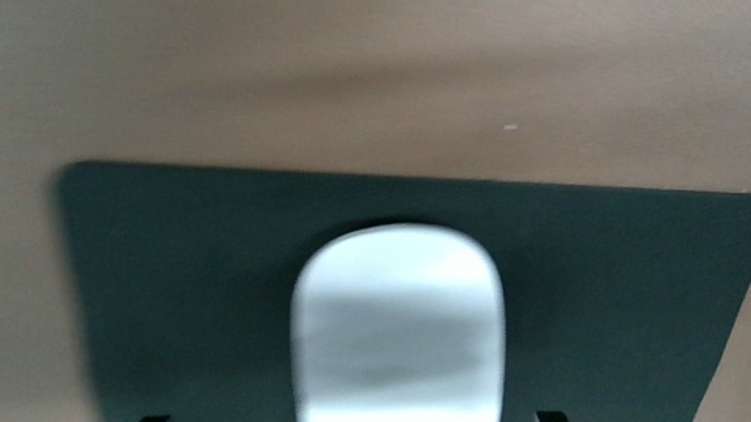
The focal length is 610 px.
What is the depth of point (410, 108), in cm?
15.8
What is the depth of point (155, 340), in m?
0.186
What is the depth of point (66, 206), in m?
0.165
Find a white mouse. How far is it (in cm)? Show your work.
Pixel: (394, 362)
Edges: (292, 367), (504, 367)
Size in the image = 504 - 292 = 212 px
Physical size ~ 6.2 cm
Distance = focal length * physical size / size in the image = 610 * 6.2 / 212 = 17.8 cm
